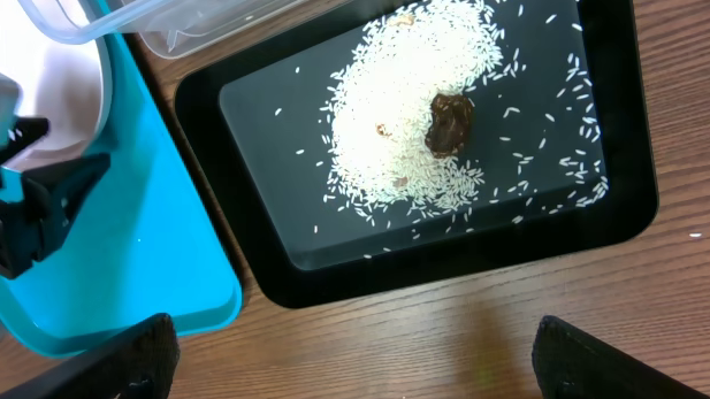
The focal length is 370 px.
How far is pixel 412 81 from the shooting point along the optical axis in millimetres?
250

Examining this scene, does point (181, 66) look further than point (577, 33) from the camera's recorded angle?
Yes

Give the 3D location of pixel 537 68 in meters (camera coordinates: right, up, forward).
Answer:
(0.116, 0.083, 0.235)

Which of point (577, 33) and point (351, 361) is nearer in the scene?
point (577, 33)

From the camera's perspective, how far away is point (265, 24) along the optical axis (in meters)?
0.26

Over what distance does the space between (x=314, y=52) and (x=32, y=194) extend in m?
0.20

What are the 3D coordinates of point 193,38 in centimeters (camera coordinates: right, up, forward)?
(-11.7, 11.7, 26.8)

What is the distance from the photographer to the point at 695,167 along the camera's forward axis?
0.24 m

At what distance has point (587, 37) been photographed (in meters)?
0.22

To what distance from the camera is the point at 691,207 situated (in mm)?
248

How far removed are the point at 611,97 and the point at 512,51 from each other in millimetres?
67

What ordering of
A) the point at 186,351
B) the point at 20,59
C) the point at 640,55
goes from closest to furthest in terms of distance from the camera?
1. the point at 640,55
2. the point at 20,59
3. the point at 186,351

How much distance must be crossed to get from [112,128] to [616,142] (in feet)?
1.25

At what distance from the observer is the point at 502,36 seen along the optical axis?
0.761ft

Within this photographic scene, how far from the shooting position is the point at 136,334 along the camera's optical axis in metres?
0.08

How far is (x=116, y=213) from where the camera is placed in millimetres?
341

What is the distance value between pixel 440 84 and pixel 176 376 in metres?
0.40
